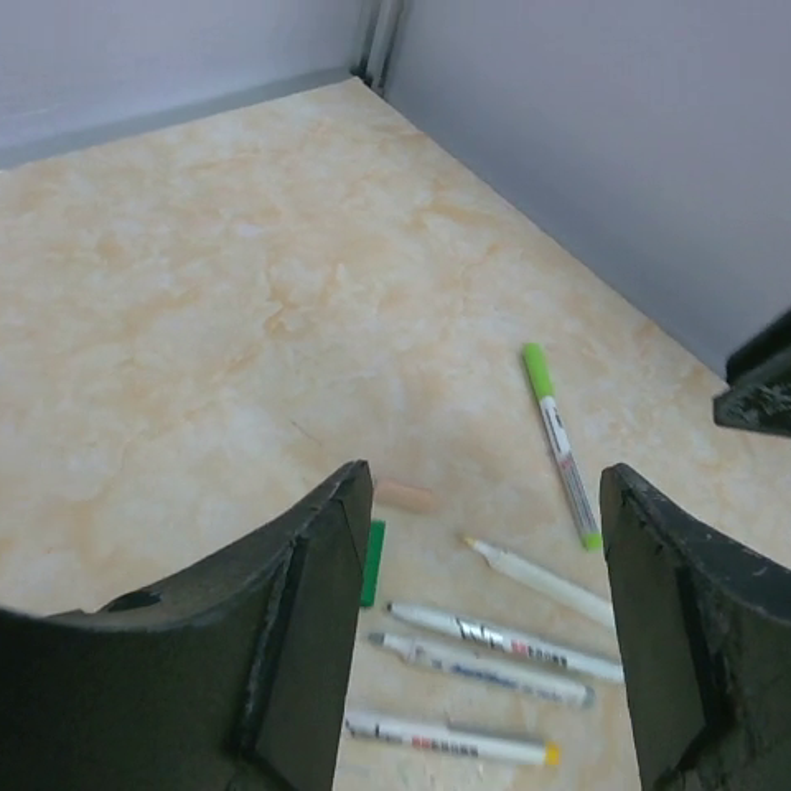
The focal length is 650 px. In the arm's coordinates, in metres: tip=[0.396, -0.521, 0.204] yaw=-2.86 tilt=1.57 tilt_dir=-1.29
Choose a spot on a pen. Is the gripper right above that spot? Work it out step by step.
Pen: at (430, 655)
Going straight down, the gripper lands at: (363, 694)
Error right in the picture ≈ 0.027 m
Error up in the picture ≈ 0.018 m
Picture right, in the arm's axes = (cos(yaw), sin(yaw)) = (cos(-2.86), sin(-2.86)) = (-0.961, -0.278)
Picture up, in the arm's axes = (-sin(yaw), cos(yaw)) = (0.278, -0.961)
Move = error right * picture right + error up * picture up = 0.027 * (-0.961, -0.278) + 0.018 * (0.278, -0.961) = (-0.021, -0.025) m
Target = tip + move = (0.396, -0.521) + (-0.021, -0.025) = (0.375, -0.546) m
Distance to move = sqrt((-0.021)^2 + (-0.025)^2) = 0.033 m
Lined up (within 0.02 m)? 0.033 >= 0.02, so no
